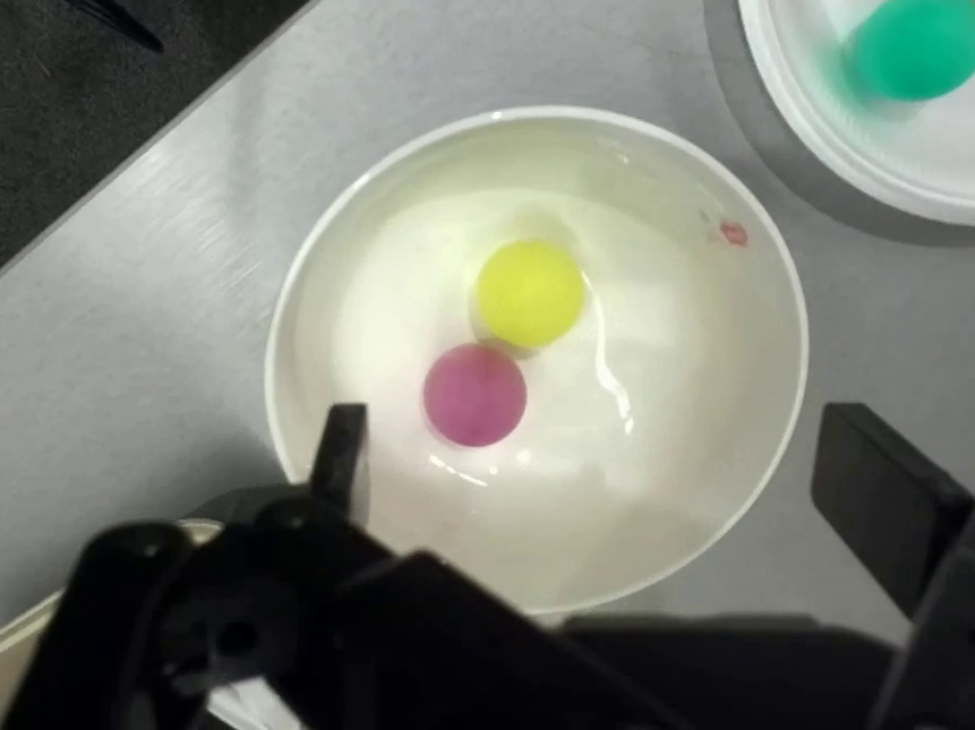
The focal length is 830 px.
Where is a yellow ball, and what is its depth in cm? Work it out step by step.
Pixel: (530, 294)
Edge pixels: (529, 240), (529, 352)
Span in the image = 352 - 240 = 112 px
Physical span ≈ 4.1 cm
Depth = focal length · physical span / span in the image = 830 · 4.1 / 112 = 30.4 cm
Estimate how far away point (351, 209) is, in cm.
26.1
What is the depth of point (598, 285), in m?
0.323
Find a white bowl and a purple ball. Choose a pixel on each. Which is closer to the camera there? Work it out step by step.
White bowl: at (781, 414), depth ≈ 27.7 cm
Purple ball: at (477, 396), depth ≈ 31.1 cm
Comparison: 27.7 < 31.1
Closer: white bowl
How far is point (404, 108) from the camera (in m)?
0.318
